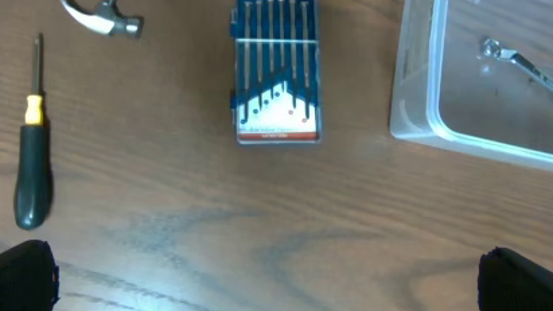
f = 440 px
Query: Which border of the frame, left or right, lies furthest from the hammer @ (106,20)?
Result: right
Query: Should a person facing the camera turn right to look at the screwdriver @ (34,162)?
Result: yes
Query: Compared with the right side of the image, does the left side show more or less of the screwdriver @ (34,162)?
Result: more
